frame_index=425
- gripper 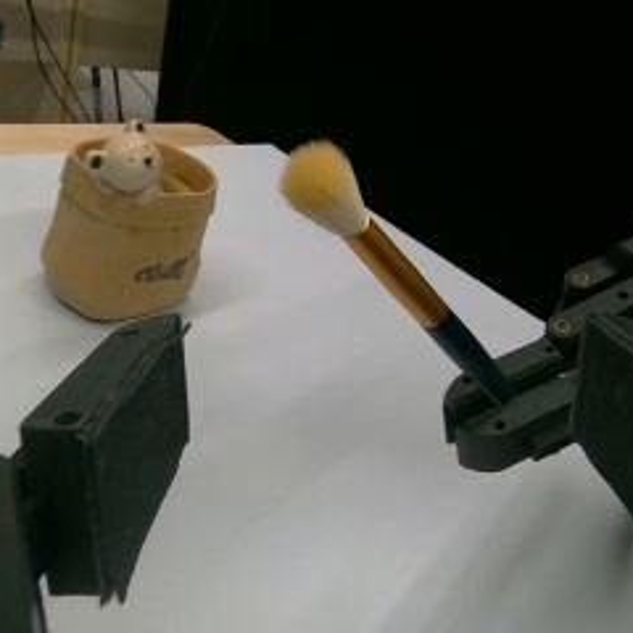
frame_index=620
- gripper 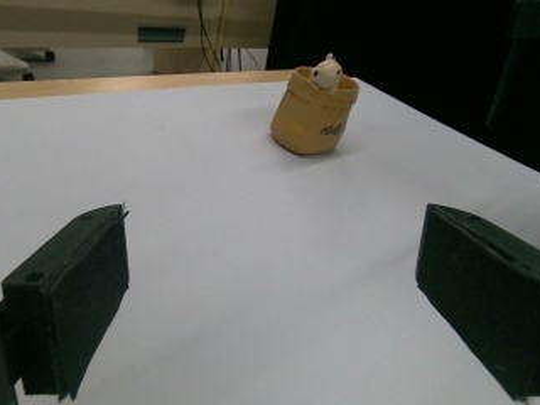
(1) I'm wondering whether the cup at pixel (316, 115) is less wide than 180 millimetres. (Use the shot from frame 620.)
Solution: yes
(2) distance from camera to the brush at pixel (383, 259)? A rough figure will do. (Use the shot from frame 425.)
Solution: Measured from the camera, the brush at pixel (383, 259) is 113 millimetres away.
